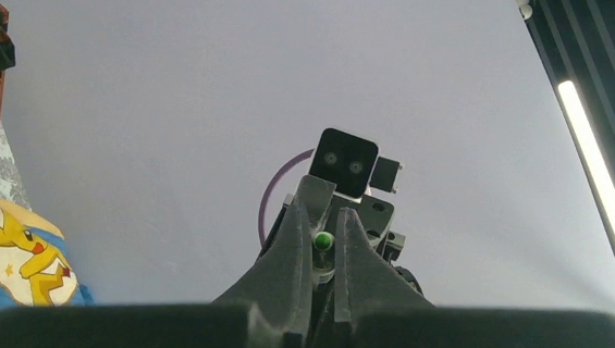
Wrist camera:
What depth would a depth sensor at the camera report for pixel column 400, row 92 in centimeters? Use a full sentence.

In this image, the depth of pixel column 400, row 92 is roughly 88 cm.

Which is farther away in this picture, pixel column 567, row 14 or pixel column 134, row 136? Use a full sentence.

Of pixel column 567, row 14 and pixel column 134, row 136, the camera is farther from pixel column 567, row 14.

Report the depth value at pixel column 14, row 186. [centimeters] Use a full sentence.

The z-distance from the camera to pixel column 14, row 186 is 72 cm.

